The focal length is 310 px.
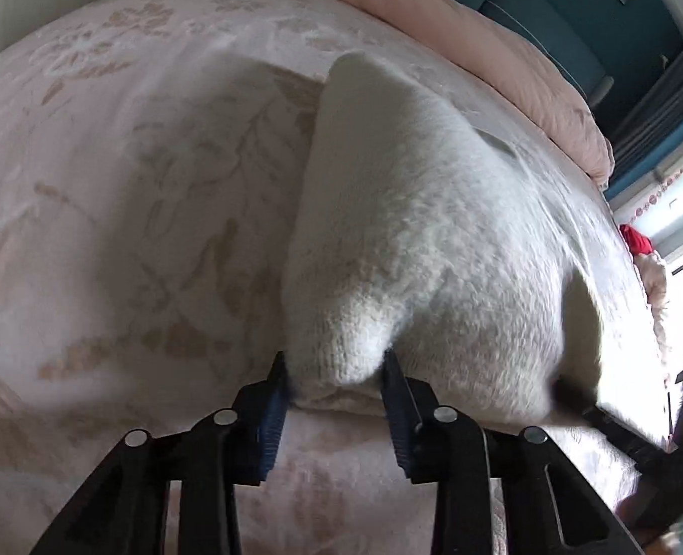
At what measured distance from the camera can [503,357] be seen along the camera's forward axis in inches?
5.07

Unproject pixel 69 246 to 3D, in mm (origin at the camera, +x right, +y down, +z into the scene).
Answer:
(-117, -14, 94)

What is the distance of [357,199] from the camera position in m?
0.119

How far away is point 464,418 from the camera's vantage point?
74mm

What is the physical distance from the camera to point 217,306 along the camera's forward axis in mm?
119

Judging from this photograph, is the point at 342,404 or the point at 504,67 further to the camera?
the point at 504,67

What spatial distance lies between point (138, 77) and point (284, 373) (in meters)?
0.222

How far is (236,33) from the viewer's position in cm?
23.6

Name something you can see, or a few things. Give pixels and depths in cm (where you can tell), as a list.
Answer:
- white fluffy garment [414, 234]: 11.3 cm
- pale pink duvet [459, 18]
- pink flowered bed cover [98, 194]: 10.9 cm

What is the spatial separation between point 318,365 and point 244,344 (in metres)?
0.036

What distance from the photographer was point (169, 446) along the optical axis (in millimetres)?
68

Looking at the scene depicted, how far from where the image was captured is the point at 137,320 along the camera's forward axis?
0.327ft

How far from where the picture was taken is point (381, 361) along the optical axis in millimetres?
111

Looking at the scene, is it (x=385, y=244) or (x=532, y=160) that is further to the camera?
(x=532, y=160)

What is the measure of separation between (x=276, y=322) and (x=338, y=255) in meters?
0.042

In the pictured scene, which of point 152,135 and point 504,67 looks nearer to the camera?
point 152,135

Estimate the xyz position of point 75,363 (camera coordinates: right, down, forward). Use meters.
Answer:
(-0.098, 0.032, 0.079)

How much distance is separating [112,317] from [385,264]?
0.349ft
